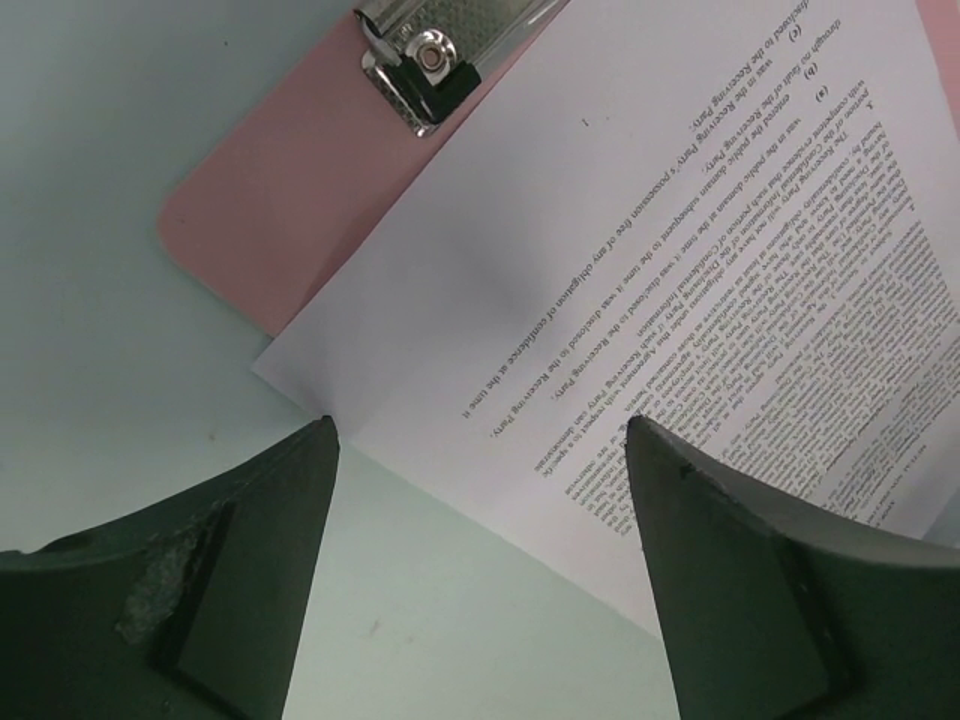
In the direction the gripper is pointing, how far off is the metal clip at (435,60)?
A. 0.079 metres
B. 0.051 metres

B

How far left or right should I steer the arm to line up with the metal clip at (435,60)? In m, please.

left by 0.008 metres

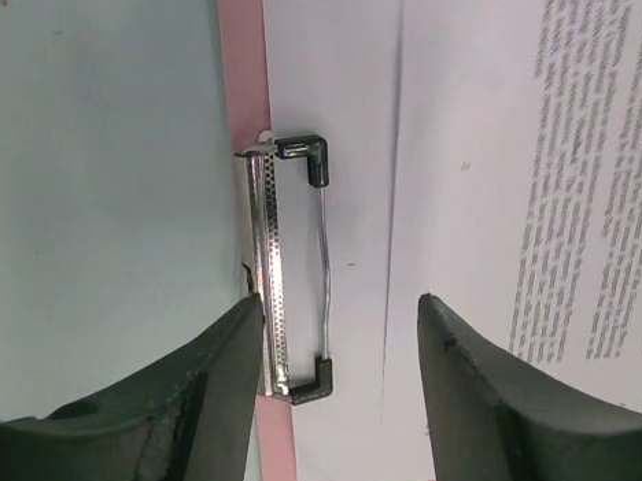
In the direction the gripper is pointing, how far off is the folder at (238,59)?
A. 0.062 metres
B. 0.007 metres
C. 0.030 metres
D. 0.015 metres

A

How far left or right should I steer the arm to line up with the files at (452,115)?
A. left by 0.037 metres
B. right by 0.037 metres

B

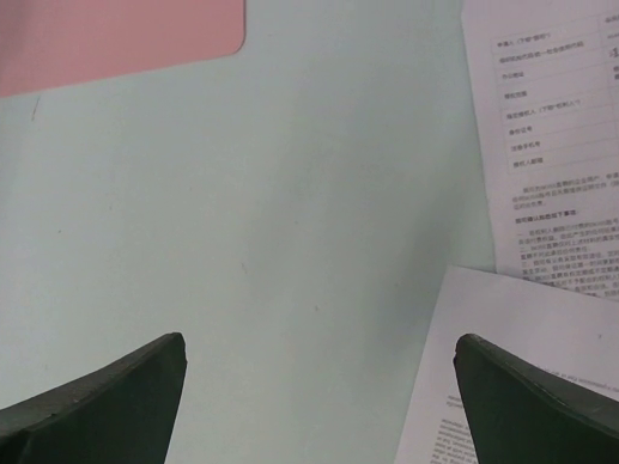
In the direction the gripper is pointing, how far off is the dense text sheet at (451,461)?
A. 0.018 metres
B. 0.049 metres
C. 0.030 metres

C

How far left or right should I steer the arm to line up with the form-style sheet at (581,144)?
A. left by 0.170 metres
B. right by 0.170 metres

B

